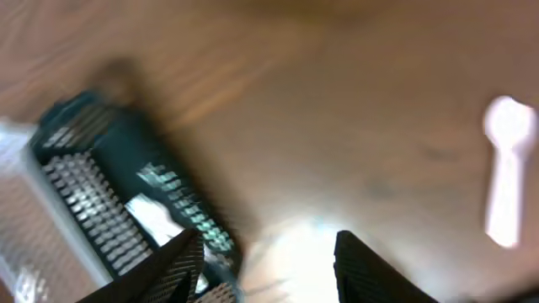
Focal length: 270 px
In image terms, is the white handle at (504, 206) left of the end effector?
no
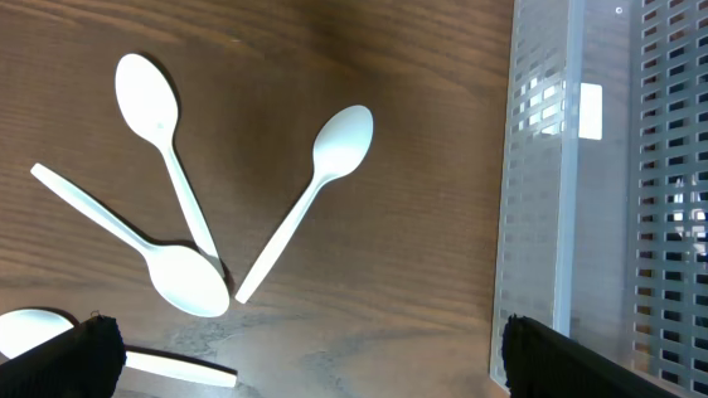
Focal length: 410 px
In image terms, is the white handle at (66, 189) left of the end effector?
yes
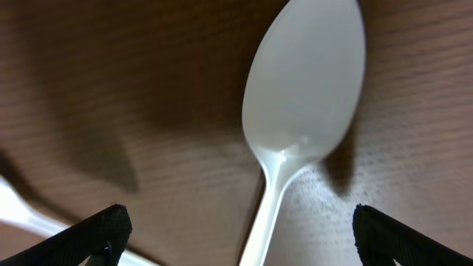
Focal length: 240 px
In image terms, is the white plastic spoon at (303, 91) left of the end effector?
no
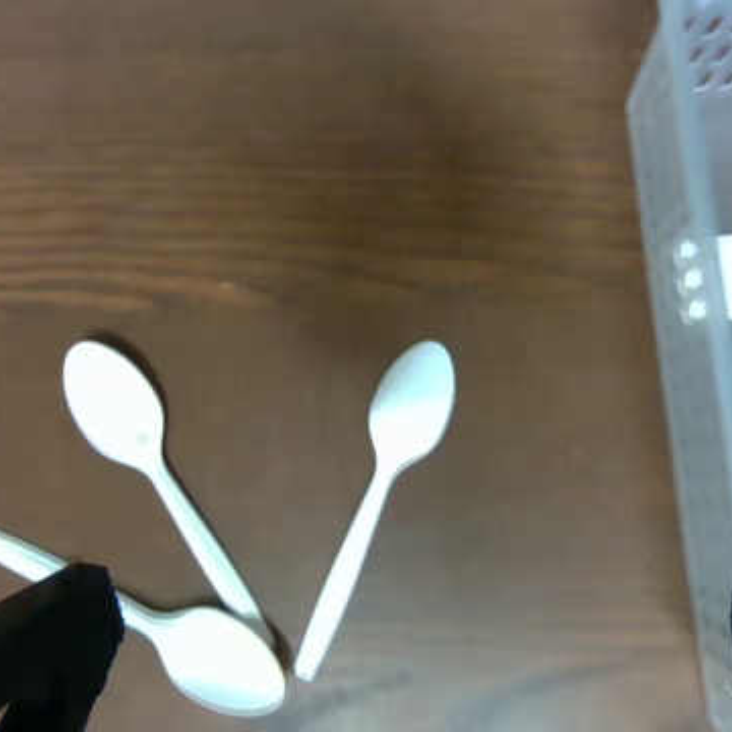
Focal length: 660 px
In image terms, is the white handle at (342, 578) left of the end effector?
yes
